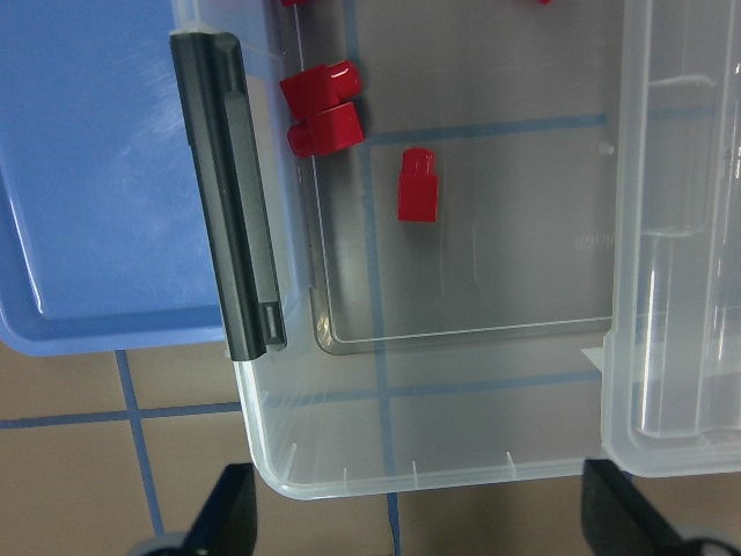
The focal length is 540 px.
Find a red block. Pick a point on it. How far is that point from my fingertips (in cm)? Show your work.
Where the fingertips would meet: pixel (415, 472), depth ≈ 16.0 cm
Red block: pixel (418, 180), depth ≈ 41.9 cm
Forward = object depth - fingertip depth = 41.9 - 16.0 = 25.9 cm
Right of the fingertips ≈ 2.3 cm
Down from the fingertips ≈ -13.6 cm
Total distance = √(forward² + right² + down²) = √(25.9² + 2.3² + (-13.6)²) = 29.3 cm
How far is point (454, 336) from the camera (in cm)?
49.6
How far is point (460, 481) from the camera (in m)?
0.337
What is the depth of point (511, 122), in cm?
44.6
